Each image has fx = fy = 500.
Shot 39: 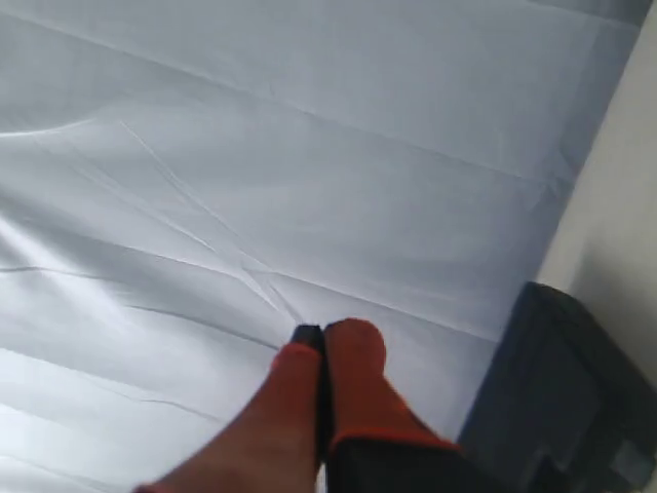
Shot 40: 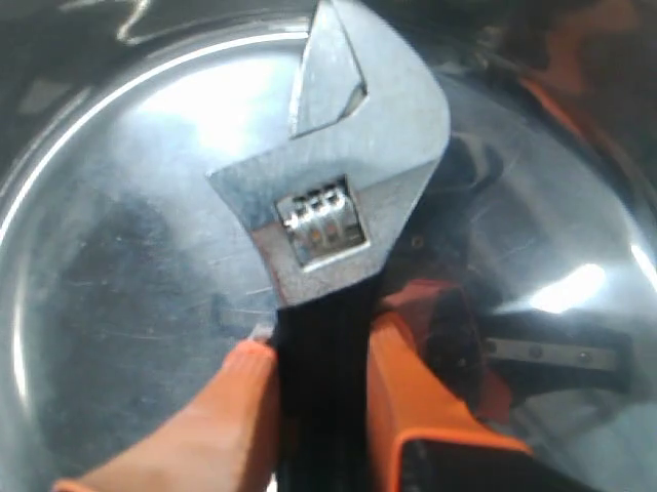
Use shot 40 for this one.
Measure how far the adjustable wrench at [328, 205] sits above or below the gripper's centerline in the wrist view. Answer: up: 4.0 cm
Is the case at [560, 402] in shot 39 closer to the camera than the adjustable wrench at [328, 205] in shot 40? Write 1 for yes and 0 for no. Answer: 0
